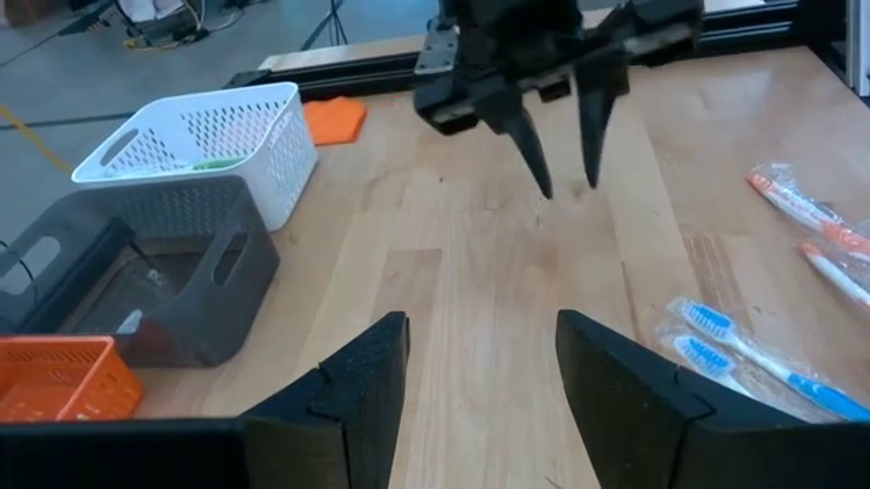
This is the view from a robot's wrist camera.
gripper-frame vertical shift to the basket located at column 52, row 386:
Down: 16.2 cm.
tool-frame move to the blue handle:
Right: 19.9 cm; down: 10.1 cm; forward: 10.1 cm.
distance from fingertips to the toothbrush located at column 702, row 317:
23.7 cm.
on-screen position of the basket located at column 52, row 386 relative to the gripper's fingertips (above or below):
Below.
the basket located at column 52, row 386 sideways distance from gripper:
Left: 31.3 cm.
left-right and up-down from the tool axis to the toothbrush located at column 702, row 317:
Right: 15.9 cm; down: 8.2 cm.
